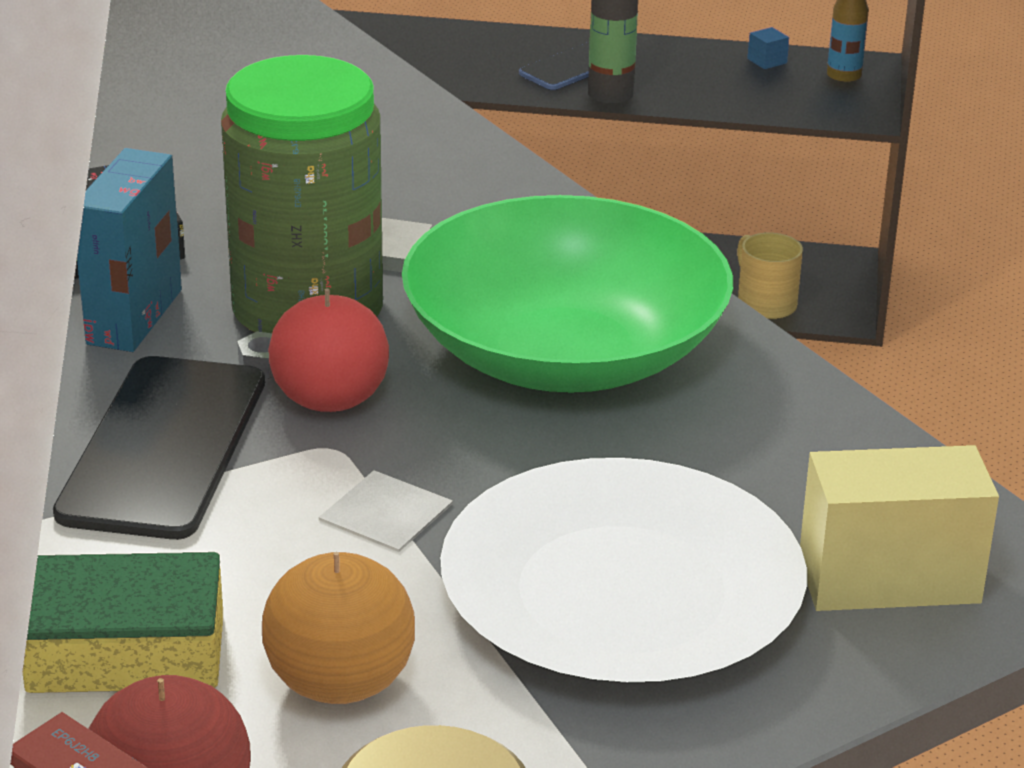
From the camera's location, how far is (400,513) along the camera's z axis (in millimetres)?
1186

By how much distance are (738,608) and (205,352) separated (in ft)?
1.218

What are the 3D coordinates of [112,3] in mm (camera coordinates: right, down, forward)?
(-299, -285, 1724)

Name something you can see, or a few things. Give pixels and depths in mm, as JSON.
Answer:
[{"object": "block", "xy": [897, 527], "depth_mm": 1106}, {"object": "box", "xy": [128, 249], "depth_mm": 1283}]

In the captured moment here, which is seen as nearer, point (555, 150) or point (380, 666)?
point (380, 666)

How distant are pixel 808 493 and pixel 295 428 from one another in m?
0.291

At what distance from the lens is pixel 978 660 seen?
110.0 cm

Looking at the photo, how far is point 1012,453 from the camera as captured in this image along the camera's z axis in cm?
287.6

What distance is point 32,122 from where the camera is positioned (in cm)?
61.5

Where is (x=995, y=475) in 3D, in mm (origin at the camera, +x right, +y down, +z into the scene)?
(595, 113, 2835)

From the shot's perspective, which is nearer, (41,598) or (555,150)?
(41,598)

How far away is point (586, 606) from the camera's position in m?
1.122

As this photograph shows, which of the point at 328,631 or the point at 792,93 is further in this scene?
the point at 792,93

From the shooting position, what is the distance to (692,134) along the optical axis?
3.598 metres

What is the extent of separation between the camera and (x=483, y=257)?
1364 millimetres

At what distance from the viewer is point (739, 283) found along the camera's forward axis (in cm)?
313.5

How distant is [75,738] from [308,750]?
14.5 cm

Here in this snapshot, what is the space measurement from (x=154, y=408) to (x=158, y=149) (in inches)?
12.78
